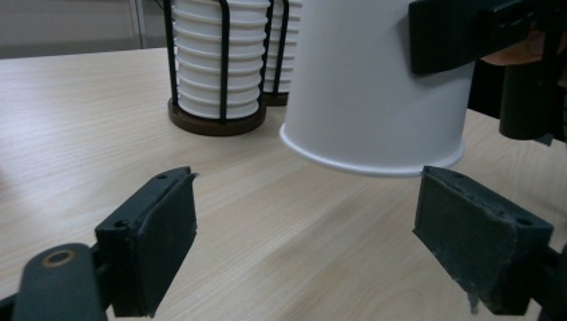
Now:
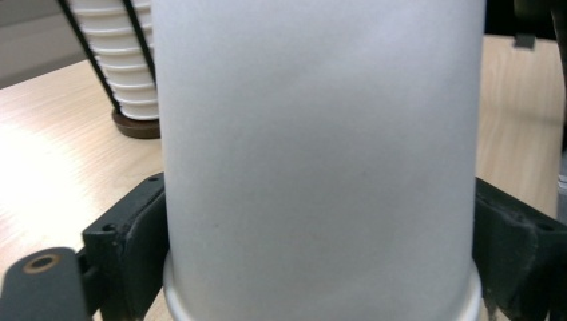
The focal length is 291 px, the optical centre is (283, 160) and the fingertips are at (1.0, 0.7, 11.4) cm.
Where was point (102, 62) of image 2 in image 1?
[178, 56]
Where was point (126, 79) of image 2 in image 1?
[195, 77]
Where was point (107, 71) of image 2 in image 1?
[179, 65]
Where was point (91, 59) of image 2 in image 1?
[170, 51]
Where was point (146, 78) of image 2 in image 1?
[216, 81]
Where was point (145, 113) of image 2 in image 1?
[203, 110]
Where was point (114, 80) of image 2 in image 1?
[183, 75]
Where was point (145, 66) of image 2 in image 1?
[218, 71]
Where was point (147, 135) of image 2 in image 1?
[199, 131]
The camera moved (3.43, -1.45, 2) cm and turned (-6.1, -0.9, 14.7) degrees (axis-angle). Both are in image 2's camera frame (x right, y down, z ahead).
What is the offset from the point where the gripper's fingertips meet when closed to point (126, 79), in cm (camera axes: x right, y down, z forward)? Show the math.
In image 1: (195, 77)
Lens distortion: small
Corrected for the turn = (195, 77) rotated by (6.1, 0.9, -14.7) degrees = (175, 69)
Disparity in x = 175 − 126 = 49 px
Pixels from centre = 175 − 283 = -108 px
Depth = (focal length × move right − pixels from centre × move ahead) / disparity = (291 × 3.43 − (-108) × 2) / 49 = (998.13 − (-216)) / 49 = 1214.13 / 49 = 24.8 cm
Right of the camera = (x − centre x) × depth / focal length = (126 − 283) × 24.8 / 291 = -13.4 cm
Down from the camera = (y − centre y) × depth / focal length = (79 − 160) × 24.8 / 291 = -6.9 cm
Offset = (right, down, depth) − fingertips = (-13.4, -6.9, 24.8) − (1.0, 0.7, 11.4) = (-14.4, -7.6, 13.4) cm
Between the fingers? no
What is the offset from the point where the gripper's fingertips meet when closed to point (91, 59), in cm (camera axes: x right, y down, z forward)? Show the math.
In image 1: (170, 51)
Lens distortion: small
Corrected for the turn = (170, 51) rotated by (6.1, 0.9, -14.7) degrees = (142, 49)
Disparity in x = 142 − 91 = 51 px
Pixels from centre = 142 − 283 = -141 px
Depth = (focal length × move right − pixels from centre × move ahead) / disparity = (291 × 3.43 − (-141) × 2) / 51 = (998.13 − (-282)) / 51 = 1280.13 / 51 = 25.1 cm
Right of the camera ≈ -16.7 cm
Down from the camera ≈ -8.8 cm
Offset = (right, down, depth) − fingertips = (-16.7, -8.8, 25.1) − (1.0, 0.7, 11.4) = (-17.7, -9.5, 13.7) cm
Between the fingers? no
